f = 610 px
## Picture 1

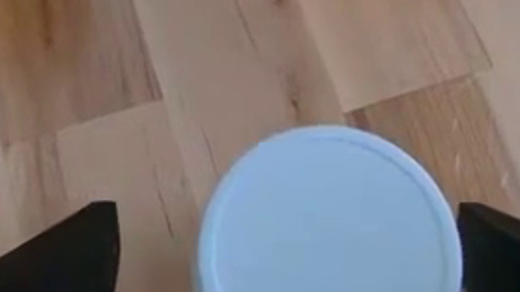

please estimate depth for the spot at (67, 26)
around 16.5 cm

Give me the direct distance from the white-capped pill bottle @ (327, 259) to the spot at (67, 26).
around 11.6 cm

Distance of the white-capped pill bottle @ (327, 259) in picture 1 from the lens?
around 8.0 cm

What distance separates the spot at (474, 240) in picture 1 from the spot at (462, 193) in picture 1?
around 5.8 cm

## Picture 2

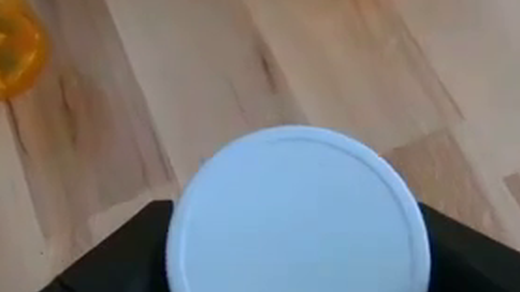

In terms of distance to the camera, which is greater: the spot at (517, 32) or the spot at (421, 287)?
the spot at (517, 32)

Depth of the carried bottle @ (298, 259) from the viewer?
around 8.0 cm

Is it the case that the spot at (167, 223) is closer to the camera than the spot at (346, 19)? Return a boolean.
true

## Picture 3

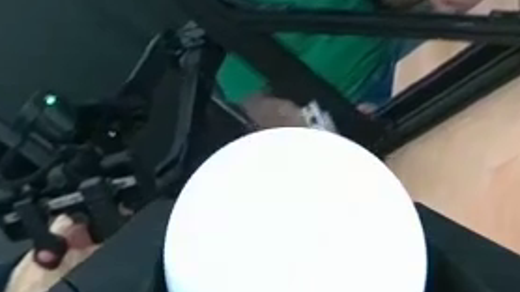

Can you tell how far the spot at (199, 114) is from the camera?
around 84.8 cm

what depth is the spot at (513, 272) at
around 7.8 cm

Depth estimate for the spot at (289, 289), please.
around 8.0 cm

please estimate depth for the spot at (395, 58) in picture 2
around 19.6 cm

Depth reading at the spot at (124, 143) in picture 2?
around 19.0 cm

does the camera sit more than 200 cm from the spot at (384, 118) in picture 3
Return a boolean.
false

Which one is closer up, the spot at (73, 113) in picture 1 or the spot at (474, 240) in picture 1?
the spot at (474, 240) in picture 1

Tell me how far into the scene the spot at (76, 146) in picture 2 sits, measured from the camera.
around 19.0 cm

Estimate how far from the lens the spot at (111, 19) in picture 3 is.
around 241.3 cm

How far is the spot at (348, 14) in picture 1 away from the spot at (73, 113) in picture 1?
around 8.0 cm

